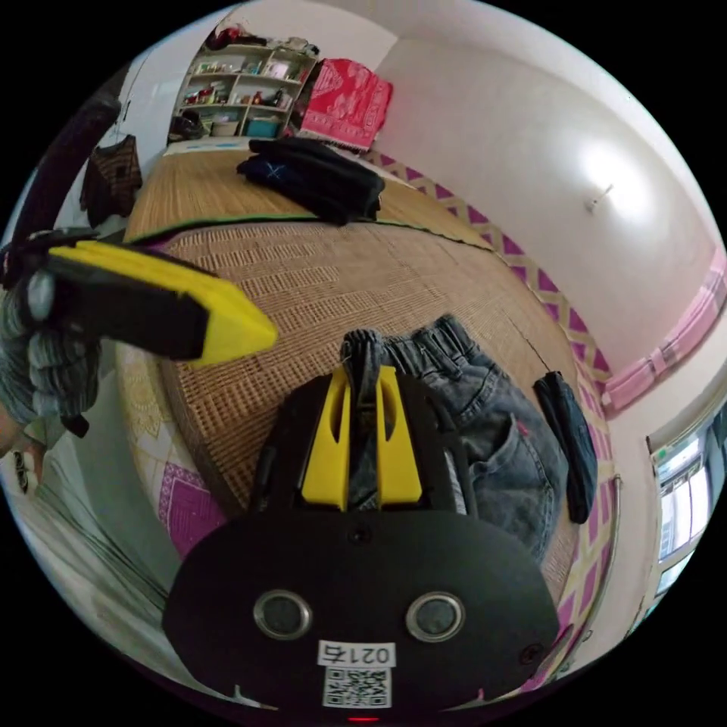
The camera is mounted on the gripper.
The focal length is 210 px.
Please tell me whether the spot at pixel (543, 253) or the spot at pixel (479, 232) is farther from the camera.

The spot at pixel (479, 232) lies farther out.

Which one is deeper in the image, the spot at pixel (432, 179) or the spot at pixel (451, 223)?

I think the spot at pixel (432, 179).

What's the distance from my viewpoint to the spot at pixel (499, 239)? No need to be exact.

It's about 1.4 metres away.

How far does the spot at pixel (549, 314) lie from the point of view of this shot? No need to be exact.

It's about 1.3 metres away.

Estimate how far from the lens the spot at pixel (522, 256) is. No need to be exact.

Looks like 1.4 metres.

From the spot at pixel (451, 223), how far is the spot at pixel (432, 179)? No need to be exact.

They're about 0.9 metres apart.

